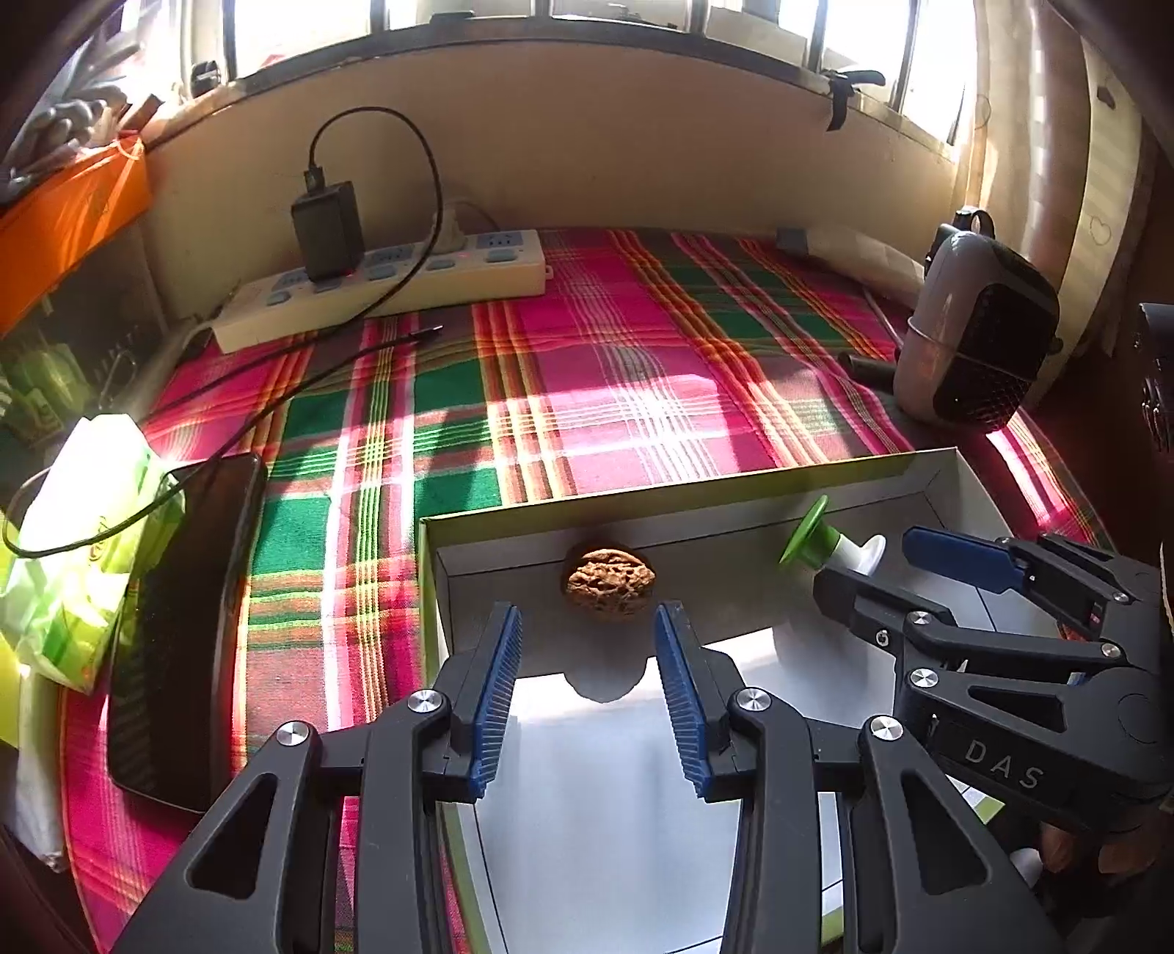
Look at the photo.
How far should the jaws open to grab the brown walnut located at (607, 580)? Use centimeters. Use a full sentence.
Measured across, the brown walnut located at (607, 580) comes to 2.5 centimeters.
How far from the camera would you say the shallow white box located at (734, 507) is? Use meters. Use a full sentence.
The shallow white box located at (734, 507) is at a depth of 0.159 meters.
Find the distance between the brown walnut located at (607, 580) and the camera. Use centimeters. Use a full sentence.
The range from the camera to the brown walnut located at (607, 580) is 13.3 centimeters.
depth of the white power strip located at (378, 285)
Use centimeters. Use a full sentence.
From the viewpoint of this photo, the white power strip located at (378, 285) is 25.4 centimeters away.
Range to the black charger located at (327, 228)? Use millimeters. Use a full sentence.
The black charger located at (327, 228) is at a depth of 227 millimeters.
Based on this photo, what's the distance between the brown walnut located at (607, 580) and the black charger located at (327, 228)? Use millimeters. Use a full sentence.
A straight line from the brown walnut located at (607, 580) to the black charger located at (327, 228) would be 289 millimeters long.
